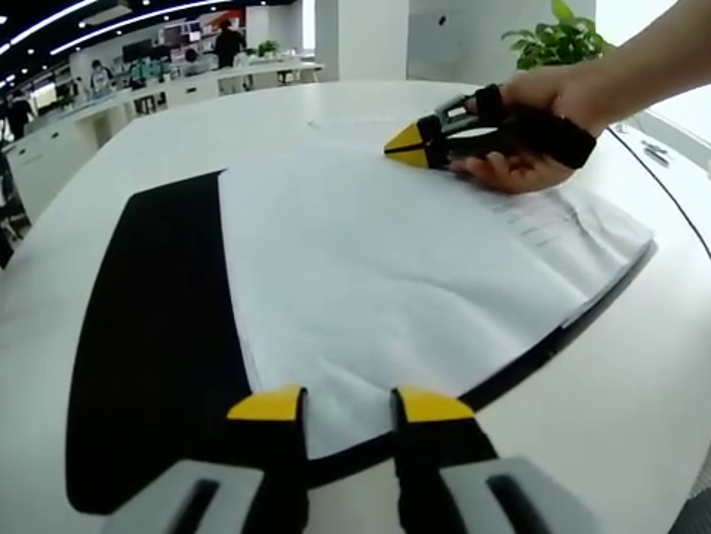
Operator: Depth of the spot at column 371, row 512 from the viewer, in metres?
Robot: 0.089
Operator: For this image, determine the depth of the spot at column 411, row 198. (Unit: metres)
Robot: 0.246
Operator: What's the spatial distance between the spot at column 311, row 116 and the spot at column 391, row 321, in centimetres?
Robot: 46.7
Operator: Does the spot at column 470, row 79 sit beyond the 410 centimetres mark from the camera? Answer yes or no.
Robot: No
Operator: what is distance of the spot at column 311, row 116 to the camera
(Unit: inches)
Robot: 19.9
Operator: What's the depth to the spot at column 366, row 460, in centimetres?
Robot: 10.5
